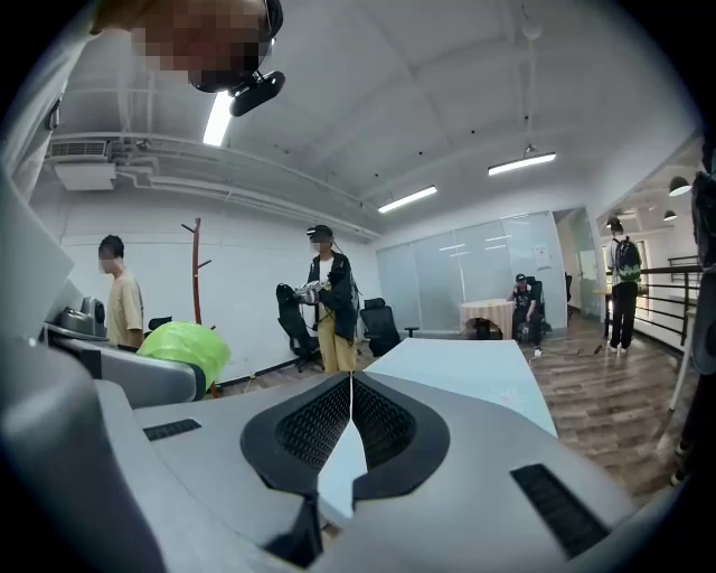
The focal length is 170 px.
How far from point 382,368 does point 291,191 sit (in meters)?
3.33

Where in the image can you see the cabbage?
(185, 348)

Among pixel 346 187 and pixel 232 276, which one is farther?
pixel 346 187

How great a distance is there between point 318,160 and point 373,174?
1234 millimetres

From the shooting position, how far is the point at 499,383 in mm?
511

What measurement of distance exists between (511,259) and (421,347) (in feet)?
10.55

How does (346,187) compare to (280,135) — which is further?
(346,187)

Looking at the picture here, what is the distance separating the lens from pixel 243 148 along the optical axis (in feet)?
6.65

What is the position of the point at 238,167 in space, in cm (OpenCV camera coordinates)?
(-185.1, -186.4, 202.2)

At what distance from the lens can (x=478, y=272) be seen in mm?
3105

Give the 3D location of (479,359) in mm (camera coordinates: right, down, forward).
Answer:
(661, 400, 749)

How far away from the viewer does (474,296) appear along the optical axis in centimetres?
315.9

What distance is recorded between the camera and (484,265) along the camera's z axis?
3.01 metres

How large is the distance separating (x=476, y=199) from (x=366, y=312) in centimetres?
340.5

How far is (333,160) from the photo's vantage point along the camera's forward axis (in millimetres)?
2798

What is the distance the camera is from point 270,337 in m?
2.56

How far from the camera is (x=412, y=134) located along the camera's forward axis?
7.363 ft
